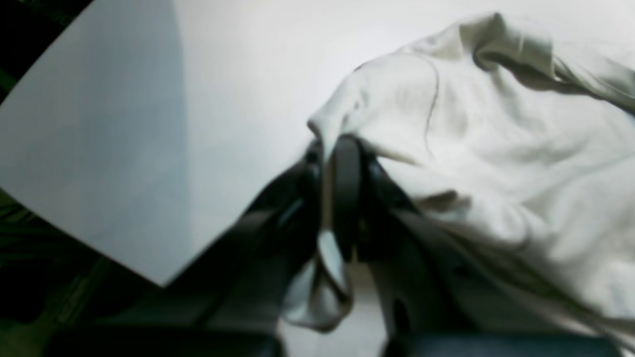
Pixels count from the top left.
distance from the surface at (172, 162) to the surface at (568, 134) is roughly twenty-six centimetres
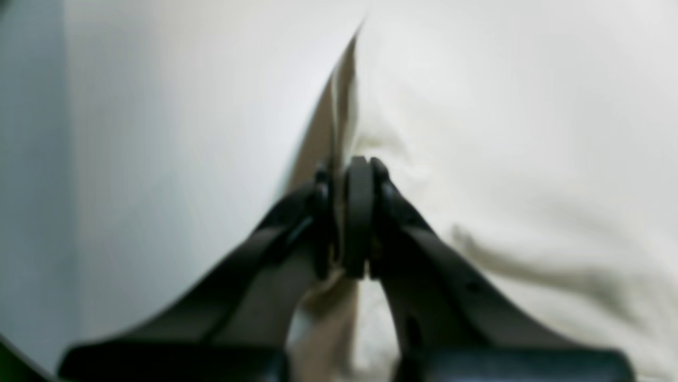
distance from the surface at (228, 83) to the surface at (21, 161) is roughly eleven centimetres
